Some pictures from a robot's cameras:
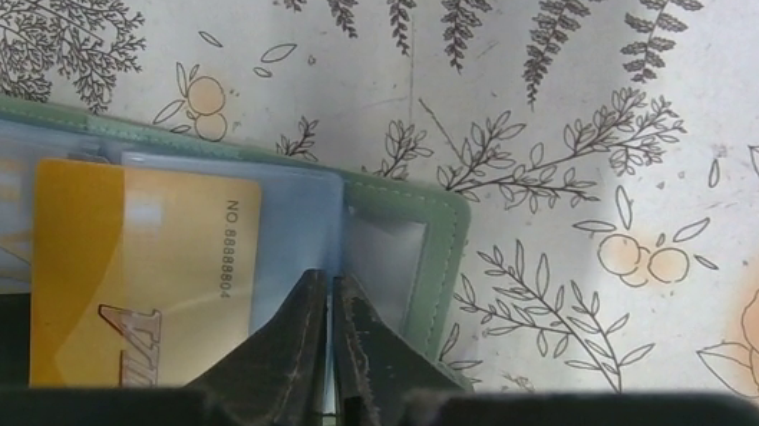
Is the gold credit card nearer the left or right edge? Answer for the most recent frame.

Left

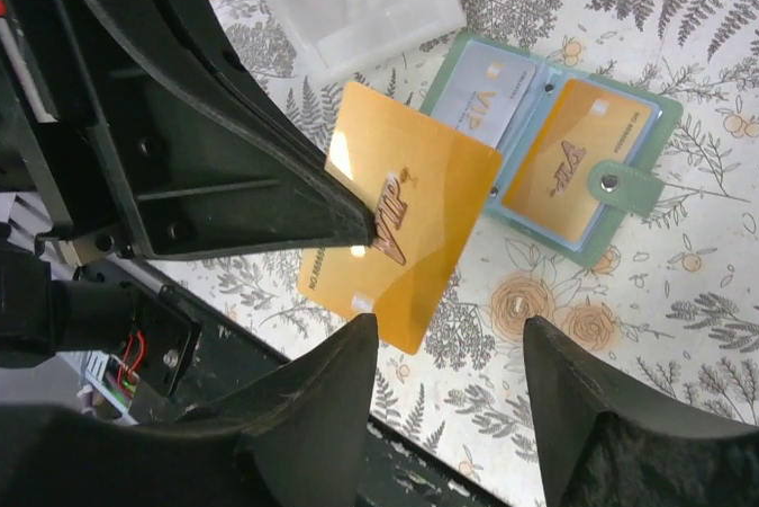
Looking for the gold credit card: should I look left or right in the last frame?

Right

